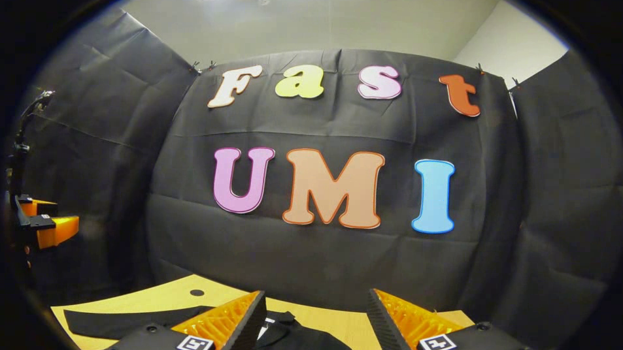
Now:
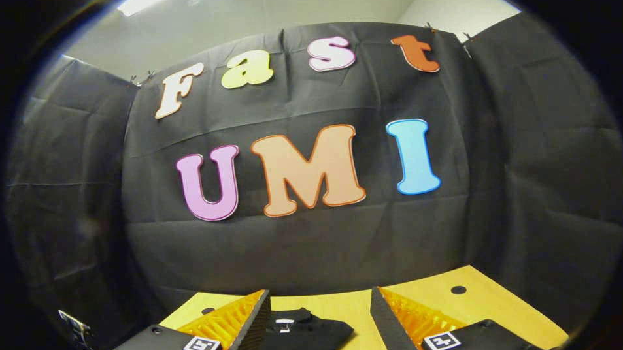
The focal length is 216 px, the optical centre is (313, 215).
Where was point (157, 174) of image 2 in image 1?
[194, 157]
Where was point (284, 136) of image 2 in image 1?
[318, 152]
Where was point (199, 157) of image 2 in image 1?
[238, 151]
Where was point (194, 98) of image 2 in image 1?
[247, 97]
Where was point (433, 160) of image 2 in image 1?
[451, 204]
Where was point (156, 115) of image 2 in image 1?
[209, 103]
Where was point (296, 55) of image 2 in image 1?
[347, 78]
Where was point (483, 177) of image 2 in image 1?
[496, 227]
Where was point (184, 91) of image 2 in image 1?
[239, 88]
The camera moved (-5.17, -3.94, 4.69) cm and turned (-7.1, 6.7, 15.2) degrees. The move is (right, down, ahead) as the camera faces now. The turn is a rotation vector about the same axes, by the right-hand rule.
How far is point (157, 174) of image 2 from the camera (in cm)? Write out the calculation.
In image 1: (194, 157)
Lens distortion: too large to triangulate
Depth ≈ 81.0 cm
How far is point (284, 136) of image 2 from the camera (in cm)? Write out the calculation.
In image 1: (318, 152)
Lens distortion: too large to triangulate
Depth ≈ 75.5 cm
